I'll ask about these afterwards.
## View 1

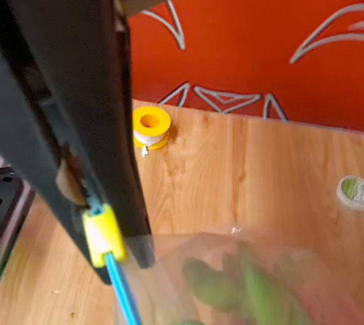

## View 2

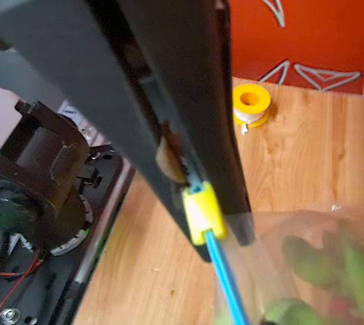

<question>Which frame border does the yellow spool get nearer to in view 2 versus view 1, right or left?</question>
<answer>right</answer>
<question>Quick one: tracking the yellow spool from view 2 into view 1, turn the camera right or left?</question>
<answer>left</answer>
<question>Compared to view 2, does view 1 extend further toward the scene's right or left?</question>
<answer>right</answer>
